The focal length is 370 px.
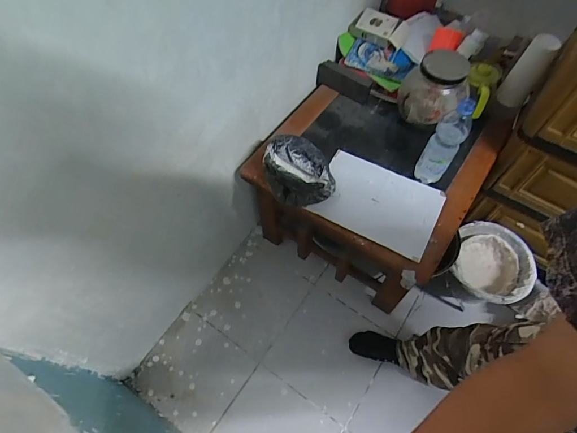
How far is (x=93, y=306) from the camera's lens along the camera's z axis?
0.723m

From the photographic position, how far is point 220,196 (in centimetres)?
92.0

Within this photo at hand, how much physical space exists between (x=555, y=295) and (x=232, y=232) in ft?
2.878

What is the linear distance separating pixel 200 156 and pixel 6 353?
46.3 cm

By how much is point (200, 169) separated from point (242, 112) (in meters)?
0.155

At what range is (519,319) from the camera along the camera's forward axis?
1.027 metres

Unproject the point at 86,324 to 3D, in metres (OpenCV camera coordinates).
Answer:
(-0.393, 0.210, 0.720)

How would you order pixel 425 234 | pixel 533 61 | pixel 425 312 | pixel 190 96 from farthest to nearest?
pixel 425 312 → pixel 533 61 → pixel 425 234 → pixel 190 96

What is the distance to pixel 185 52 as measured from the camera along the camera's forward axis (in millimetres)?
566

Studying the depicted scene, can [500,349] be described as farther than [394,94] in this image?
No

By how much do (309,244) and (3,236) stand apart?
70.0 cm

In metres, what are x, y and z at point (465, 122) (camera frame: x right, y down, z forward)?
(0.358, -0.189, 0.748)

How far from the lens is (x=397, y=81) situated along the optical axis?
1.006m

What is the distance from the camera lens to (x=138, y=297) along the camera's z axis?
0.860 metres

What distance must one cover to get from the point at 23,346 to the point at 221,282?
1.844 ft

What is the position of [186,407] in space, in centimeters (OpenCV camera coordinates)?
(-26.7, 50.3, 97.0)

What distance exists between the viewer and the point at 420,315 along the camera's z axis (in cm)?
110.4

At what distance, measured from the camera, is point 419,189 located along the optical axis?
2.883 feet

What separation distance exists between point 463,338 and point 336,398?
37.1cm

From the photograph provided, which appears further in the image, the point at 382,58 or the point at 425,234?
the point at 382,58

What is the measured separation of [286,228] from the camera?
1015mm

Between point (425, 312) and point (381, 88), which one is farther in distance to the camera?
point (425, 312)

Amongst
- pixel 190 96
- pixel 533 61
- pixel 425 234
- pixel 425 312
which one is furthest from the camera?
pixel 425 312
